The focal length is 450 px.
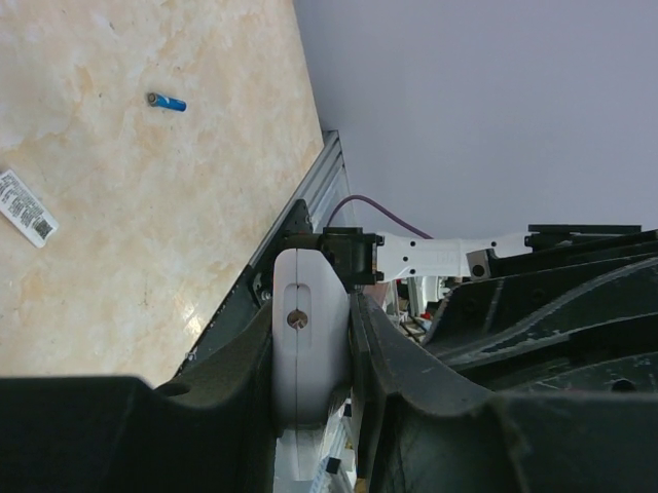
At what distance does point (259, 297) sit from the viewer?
23.49 inches

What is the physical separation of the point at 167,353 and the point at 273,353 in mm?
376

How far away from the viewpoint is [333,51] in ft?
2.494

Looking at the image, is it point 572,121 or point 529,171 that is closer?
point 572,121

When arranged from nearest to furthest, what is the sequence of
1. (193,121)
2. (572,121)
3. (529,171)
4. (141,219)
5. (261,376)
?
(261,376) → (141,219) → (193,121) → (572,121) → (529,171)

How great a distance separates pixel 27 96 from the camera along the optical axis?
29.6 cm

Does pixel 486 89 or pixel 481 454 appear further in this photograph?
pixel 486 89

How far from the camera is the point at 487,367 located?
158 mm

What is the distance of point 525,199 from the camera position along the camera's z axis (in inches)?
32.62

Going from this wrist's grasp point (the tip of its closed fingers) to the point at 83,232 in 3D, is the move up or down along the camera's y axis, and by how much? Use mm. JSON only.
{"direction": "up", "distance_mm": 30}

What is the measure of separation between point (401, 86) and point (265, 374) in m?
0.749

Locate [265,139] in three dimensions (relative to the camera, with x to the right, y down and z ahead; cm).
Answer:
(-8.7, -14.7, 60.7)

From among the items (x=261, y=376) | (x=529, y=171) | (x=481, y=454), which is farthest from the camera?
(x=529, y=171)

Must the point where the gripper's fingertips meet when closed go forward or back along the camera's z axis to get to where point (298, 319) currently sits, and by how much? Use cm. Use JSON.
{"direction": "back", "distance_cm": 3.8}

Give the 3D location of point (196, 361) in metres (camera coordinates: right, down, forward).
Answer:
(-0.145, 0.126, 0.485)

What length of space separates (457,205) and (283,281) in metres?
0.818

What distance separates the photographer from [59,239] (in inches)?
12.76

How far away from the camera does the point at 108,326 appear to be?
370 millimetres

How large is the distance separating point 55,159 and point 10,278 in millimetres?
90

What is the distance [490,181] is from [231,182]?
20.21 inches

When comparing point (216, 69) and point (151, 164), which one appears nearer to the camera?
point (151, 164)

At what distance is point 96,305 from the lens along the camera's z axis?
14.06 inches

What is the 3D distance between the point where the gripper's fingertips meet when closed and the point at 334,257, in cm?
43.9

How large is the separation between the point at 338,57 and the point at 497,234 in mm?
460

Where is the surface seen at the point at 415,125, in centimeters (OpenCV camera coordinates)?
(15.7, -21.8, 80.5)

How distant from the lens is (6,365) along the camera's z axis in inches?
11.47

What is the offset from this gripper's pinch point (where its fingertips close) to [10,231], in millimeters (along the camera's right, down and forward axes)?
(-210, -29, 141)
